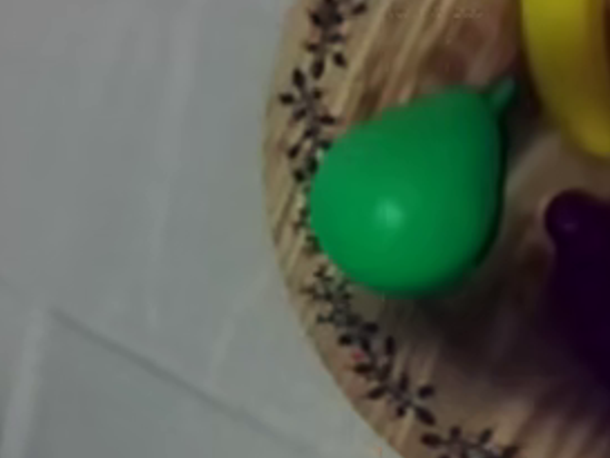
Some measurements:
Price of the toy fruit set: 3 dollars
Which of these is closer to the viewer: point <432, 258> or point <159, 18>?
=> point <432, 258>
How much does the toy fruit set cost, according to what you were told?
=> 3 dollars
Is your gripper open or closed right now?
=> I can't tell, because my gripper isn't visible in this view.
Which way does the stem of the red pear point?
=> The pear is green, not red.
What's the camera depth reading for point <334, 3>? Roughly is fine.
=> 362 mm
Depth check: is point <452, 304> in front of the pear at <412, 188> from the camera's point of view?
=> no
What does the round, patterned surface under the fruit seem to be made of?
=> It seems to be made of wood.
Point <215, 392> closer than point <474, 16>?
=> no
